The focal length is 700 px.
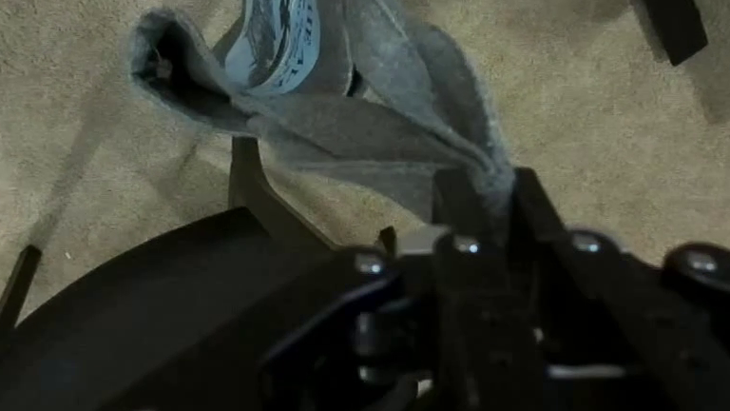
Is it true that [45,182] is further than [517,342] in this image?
Yes

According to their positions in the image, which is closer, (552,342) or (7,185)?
(552,342)

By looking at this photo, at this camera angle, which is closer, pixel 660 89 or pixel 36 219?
pixel 36 219

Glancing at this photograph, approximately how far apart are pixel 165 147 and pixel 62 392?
0.512 m

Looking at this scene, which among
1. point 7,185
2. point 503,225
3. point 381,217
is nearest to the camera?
point 503,225

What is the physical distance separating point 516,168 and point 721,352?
7.9 cm

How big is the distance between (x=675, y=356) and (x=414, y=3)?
114.3cm

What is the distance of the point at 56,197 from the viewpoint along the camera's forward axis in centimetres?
115.2

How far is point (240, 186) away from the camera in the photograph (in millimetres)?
726

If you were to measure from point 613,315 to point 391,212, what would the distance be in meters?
1.214

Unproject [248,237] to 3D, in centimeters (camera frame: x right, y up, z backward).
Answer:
(-12.8, -3.4, -77.1)

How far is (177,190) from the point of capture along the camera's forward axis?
1.195 meters

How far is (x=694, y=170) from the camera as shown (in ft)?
4.740

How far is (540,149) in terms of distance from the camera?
1.342m

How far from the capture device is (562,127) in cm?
133.3

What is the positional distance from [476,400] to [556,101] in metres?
1.296

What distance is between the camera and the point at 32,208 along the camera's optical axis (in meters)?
1.150

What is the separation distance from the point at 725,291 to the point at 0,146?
1.179 metres

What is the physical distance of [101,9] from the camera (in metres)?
1.059

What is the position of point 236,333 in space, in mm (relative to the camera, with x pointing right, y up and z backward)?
(-19, -19, -104)

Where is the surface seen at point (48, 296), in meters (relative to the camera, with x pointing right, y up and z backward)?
(-0.546, -0.155, -1.214)

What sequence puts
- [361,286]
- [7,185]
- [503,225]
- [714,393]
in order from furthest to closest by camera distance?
[7,185] > [503,225] > [361,286] > [714,393]

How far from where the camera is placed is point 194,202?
1210 mm
